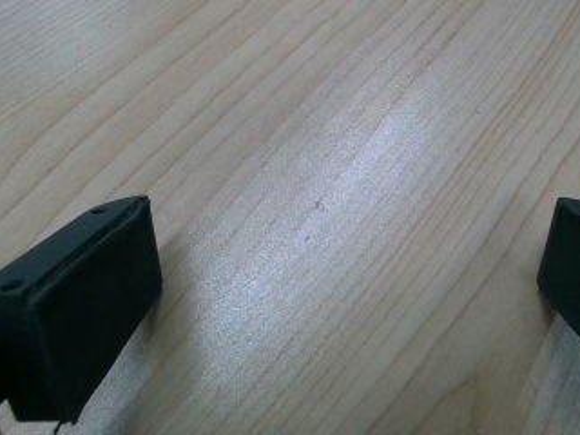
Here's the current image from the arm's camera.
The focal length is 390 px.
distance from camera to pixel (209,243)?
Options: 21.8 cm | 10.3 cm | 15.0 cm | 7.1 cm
10.3 cm
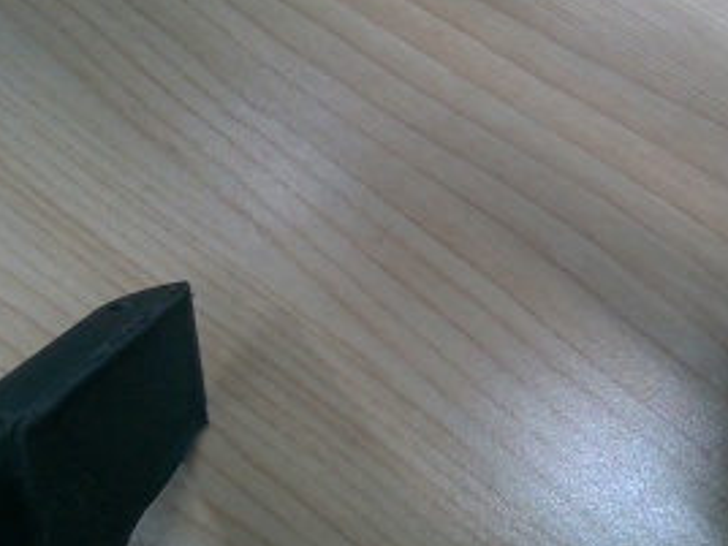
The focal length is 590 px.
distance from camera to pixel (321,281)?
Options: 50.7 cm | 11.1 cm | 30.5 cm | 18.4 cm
11.1 cm
